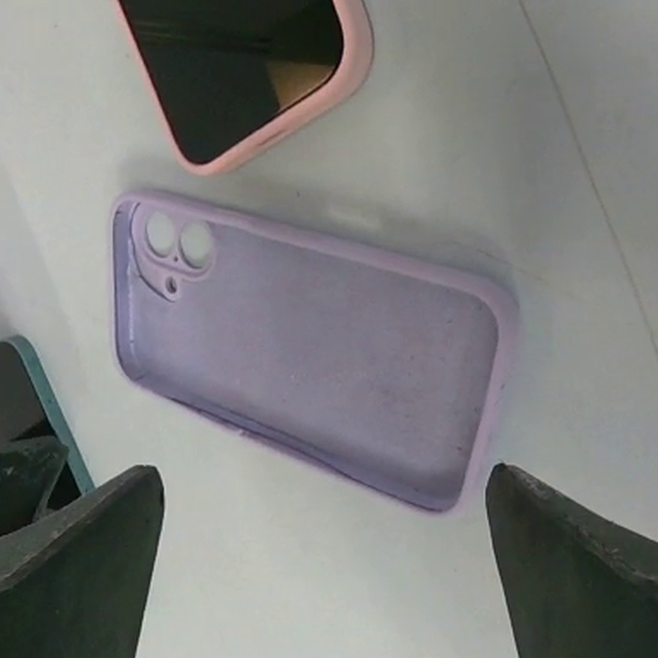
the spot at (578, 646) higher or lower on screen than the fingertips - Lower
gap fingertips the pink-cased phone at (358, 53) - 11.2cm
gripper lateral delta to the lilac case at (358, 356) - Right 1.0cm
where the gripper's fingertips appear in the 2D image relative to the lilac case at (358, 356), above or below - Below
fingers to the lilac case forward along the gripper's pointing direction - 6.6cm
